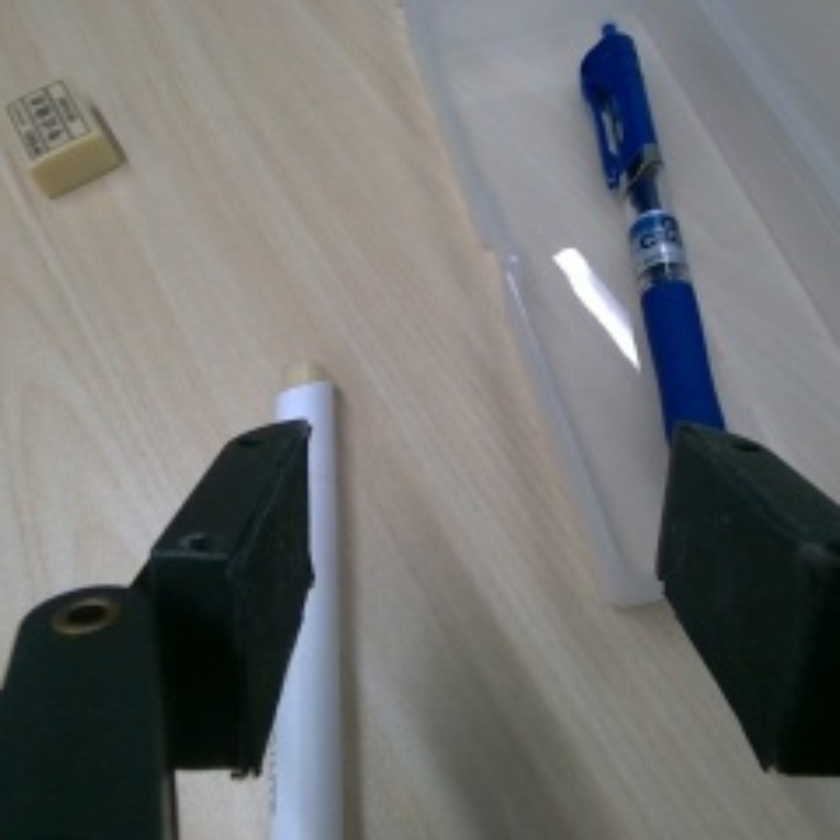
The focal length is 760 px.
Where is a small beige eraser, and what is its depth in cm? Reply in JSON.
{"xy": [64, 138], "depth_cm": 20.8}
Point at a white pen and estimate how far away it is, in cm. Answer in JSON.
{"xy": [306, 726], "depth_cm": 13.3}
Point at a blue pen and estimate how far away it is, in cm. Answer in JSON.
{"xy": [610, 61], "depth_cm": 20.2}
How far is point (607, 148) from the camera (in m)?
0.193
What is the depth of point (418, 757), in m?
0.137
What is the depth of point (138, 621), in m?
0.065
